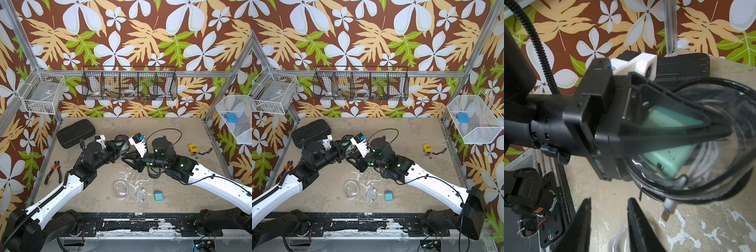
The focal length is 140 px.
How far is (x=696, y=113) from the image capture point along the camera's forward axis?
11.0 centimetres

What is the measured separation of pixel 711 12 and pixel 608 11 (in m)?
0.364

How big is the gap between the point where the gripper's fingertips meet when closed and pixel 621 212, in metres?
0.304

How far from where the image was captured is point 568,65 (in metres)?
0.515

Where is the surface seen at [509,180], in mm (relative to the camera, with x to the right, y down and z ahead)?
(-281, 119, 289)

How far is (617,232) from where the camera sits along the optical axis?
13.05 inches

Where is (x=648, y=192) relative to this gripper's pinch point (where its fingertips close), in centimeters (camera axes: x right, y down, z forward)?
(2.7, -0.9, 0.4)

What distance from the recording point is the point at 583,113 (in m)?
0.078

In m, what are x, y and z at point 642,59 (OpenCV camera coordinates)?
(0.013, -0.071, 0.167)

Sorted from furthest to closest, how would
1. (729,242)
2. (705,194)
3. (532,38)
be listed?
(729,242) > (532,38) > (705,194)

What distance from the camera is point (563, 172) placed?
0.468 metres

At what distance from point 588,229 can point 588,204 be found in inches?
0.51

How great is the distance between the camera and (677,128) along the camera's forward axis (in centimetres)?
10.0

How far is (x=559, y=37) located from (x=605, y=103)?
1.656 ft

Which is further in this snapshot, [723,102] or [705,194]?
[723,102]

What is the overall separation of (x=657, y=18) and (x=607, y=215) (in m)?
0.730

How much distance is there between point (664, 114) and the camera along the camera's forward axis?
0.392 ft

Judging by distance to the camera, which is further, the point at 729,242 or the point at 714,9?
the point at 714,9

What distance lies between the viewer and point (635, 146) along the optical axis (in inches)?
3.60

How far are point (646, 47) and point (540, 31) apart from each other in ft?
1.491

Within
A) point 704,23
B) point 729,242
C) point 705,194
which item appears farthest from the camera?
point 704,23

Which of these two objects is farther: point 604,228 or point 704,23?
point 704,23

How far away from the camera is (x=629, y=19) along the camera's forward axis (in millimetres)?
571

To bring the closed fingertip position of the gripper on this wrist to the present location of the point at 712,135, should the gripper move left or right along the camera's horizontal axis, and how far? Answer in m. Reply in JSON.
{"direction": "right", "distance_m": 0.067}

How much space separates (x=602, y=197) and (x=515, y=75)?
0.369 meters

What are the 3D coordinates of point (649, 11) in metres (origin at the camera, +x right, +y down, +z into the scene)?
(0.073, -0.443, 0.602)

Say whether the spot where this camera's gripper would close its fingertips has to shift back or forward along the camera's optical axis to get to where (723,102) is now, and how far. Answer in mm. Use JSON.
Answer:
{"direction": "forward", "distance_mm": 28}
